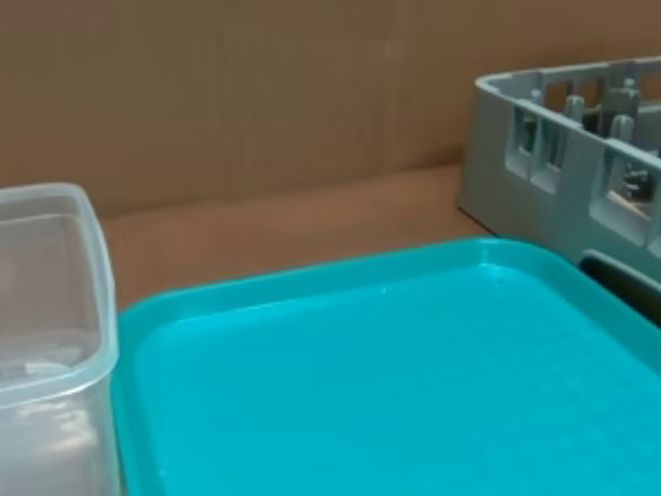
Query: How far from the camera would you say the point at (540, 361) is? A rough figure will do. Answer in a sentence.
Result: Its depth is about 42 centimeters.
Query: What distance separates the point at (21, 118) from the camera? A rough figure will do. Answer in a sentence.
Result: The camera is 55 centimeters from the point at (21, 118).
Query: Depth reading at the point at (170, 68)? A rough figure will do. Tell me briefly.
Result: Approximately 58 centimeters.
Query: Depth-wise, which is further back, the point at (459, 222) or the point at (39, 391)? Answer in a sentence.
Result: The point at (459, 222) is further.
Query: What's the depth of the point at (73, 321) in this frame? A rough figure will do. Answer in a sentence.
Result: It's 41 centimeters away.
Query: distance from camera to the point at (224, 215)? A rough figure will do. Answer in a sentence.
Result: I'd estimate 61 centimeters.
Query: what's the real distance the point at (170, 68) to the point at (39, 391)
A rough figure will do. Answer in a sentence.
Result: It's about 40 centimeters.
